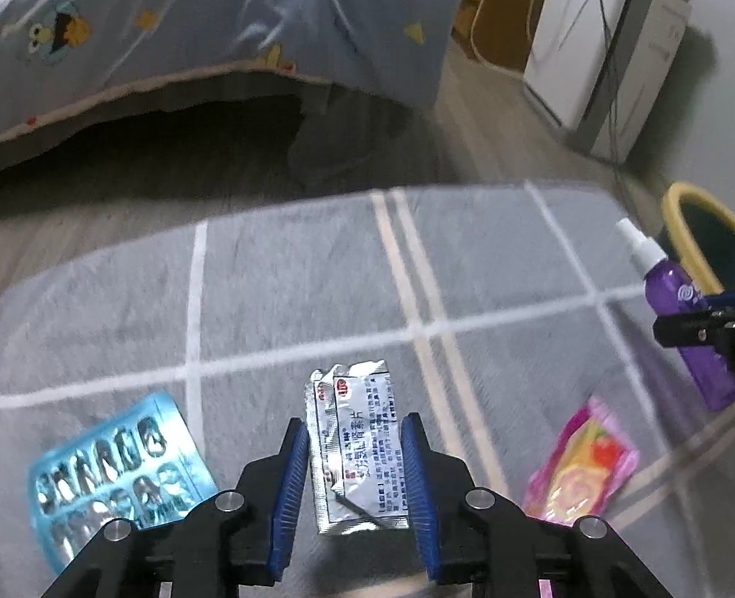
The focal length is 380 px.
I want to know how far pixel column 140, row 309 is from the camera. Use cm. 18.7 cm.
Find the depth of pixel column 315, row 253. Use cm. 22.1 cm.
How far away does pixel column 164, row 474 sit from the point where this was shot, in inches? 5.2 in.
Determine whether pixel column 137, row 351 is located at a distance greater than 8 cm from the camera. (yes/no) Yes.
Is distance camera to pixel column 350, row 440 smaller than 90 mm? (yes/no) No.
